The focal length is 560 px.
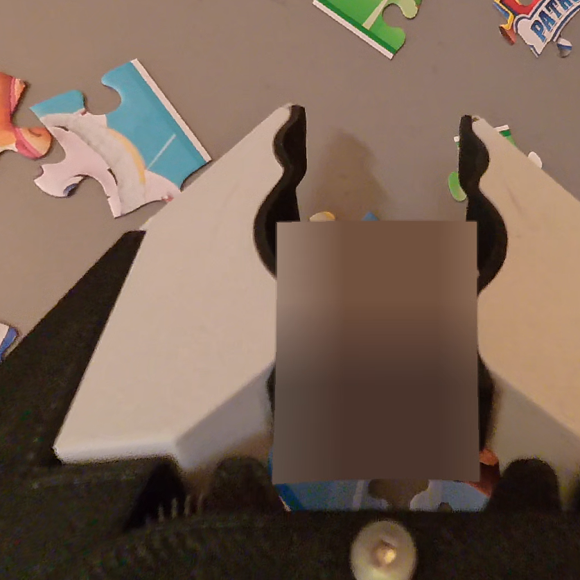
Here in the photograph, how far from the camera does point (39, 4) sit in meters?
0.167

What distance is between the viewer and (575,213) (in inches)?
3.57

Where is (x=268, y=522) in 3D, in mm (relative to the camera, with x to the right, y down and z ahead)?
(-1, 21, 59)

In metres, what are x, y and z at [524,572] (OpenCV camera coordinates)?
(0.021, 0.024, 0.052)

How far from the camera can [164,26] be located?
0.176 m

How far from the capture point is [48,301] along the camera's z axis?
16.1 centimetres

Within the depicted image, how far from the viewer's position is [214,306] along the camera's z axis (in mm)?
86

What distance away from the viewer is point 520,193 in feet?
0.316

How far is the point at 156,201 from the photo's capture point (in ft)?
0.563

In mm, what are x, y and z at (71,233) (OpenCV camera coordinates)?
(-56, -18, 164)

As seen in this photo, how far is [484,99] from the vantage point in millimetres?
213

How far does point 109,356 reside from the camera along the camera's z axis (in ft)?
0.269
